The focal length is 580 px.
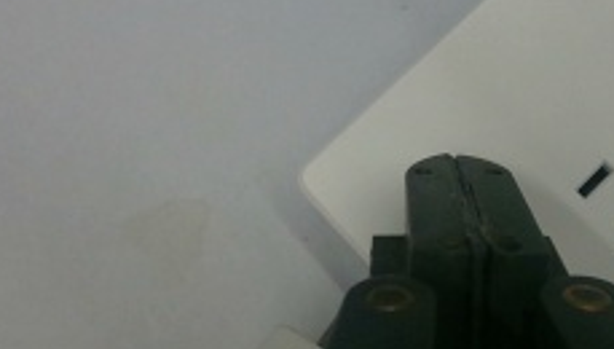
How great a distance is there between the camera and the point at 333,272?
5.24 inches

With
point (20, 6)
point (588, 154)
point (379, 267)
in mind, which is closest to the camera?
point (379, 267)

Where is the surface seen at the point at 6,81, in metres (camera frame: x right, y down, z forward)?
(-0.071, -0.022, 0.154)

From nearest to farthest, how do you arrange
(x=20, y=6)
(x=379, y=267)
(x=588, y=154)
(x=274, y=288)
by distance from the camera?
(x=379, y=267)
(x=588, y=154)
(x=274, y=288)
(x=20, y=6)

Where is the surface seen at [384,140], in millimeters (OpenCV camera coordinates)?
(15, -7, 113)

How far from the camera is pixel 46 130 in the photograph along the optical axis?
150 mm

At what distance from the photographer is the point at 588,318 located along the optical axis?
62 mm

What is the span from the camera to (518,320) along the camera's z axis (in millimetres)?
71

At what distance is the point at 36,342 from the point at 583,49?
135 millimetres

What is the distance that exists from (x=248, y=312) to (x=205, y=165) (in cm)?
3.6

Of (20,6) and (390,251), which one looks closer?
(390,251)

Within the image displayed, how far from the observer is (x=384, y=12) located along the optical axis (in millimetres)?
141

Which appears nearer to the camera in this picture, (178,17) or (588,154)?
(588,154)

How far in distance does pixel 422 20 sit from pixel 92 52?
0.264 feet

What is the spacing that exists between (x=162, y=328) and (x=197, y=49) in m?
0.07

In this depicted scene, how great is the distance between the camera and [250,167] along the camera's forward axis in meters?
0.14

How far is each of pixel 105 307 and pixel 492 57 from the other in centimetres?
10.1

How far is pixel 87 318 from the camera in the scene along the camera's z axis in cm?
14.1

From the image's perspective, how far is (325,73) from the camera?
0.463ft

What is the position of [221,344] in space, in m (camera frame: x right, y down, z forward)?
(-0.018, 0.038, 0.135)

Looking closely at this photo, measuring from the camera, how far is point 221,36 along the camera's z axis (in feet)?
0.48

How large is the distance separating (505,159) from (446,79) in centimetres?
2.0
